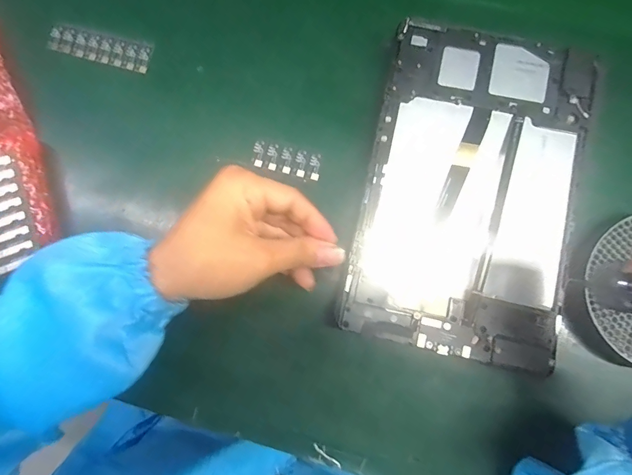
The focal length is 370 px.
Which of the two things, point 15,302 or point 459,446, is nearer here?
point 15,302

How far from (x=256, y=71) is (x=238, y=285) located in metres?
0.203

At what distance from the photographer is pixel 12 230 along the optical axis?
0.956 ft

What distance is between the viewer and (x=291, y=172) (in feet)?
1.004

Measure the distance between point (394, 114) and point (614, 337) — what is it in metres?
0.227

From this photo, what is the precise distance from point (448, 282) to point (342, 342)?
0.092m

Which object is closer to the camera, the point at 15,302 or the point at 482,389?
the point at 15,302

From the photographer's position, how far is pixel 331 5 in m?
0.319

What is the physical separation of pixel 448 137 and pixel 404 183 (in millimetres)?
48

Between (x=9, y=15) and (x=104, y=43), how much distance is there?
0.092 meters

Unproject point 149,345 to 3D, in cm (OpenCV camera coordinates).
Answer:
(-10.2, 6.6, 22.7)

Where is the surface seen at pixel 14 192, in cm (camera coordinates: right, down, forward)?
(-24.0, -3.6, 29.5)

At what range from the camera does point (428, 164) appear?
0.911ft

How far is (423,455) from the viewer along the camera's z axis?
0.891 ft

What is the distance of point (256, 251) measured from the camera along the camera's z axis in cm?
21.6

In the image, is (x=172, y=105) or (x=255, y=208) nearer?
(x=255, y=208)

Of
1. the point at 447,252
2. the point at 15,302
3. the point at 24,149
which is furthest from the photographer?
the point at 24,149

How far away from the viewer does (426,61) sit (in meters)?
0.286

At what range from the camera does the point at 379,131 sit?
280mm

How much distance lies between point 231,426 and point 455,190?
24.3 cm

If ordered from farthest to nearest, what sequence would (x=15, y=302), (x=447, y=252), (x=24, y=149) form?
(x=24, y=149), (x=447, y=252), (x=15, y=302)

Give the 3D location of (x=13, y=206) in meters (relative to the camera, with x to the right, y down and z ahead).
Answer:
(-0.239, -0.025, 0.295)

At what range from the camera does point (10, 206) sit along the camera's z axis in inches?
11.61
